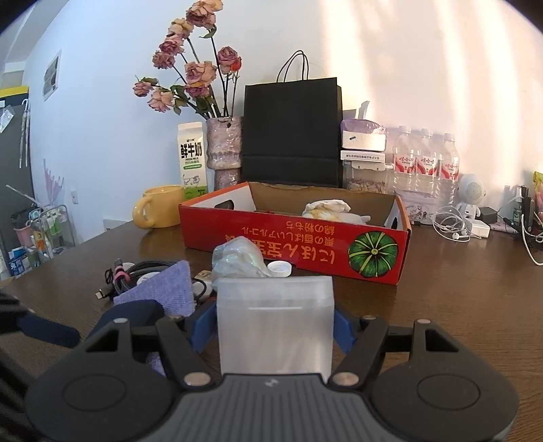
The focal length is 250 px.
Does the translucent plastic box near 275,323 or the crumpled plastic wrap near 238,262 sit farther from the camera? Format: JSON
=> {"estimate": "crumpled plastic wrap"}
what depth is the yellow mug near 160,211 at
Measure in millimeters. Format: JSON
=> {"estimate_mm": 487}
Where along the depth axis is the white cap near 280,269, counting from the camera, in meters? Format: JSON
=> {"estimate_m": 0.313}
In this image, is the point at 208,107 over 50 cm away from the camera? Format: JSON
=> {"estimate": true}
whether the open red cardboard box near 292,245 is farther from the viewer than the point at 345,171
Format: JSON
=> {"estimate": false}
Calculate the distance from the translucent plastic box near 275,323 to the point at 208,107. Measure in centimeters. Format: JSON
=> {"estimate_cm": 68.0}
